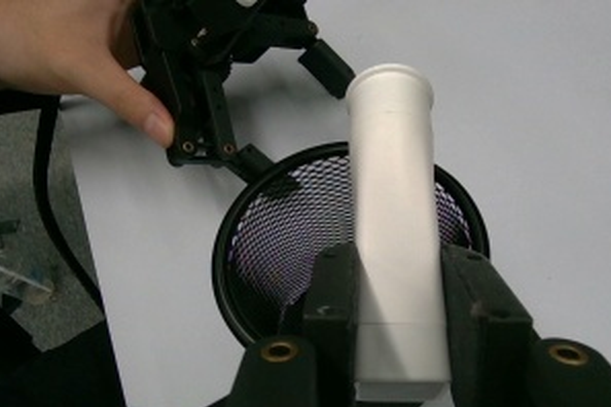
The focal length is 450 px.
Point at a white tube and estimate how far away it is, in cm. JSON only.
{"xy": [404, 371], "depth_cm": 8.9}
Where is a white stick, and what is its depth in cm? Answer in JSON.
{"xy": [25, 280], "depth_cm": 107.8}
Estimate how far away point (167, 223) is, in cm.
28.0
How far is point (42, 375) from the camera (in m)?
0.344
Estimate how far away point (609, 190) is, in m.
0.268
